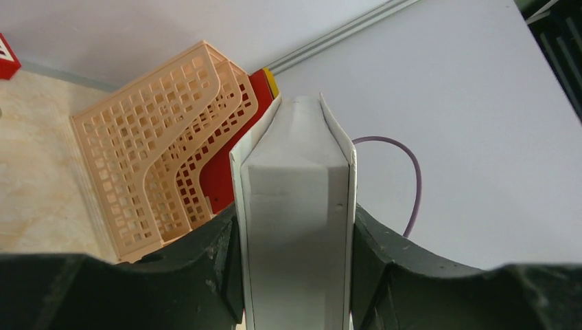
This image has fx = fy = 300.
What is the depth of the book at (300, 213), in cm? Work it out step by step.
Actual size ≈ 4.0 cm
Endpoints: (237, 213), (354, 213)
Apparent size = 354 − 237 = 117 px
Depth = focal length × actual size / apparent size = 300 × 4.0 / 117 = 10.3 cm
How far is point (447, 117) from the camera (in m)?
0.79
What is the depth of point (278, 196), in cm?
9.9
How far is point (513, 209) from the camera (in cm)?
75.7
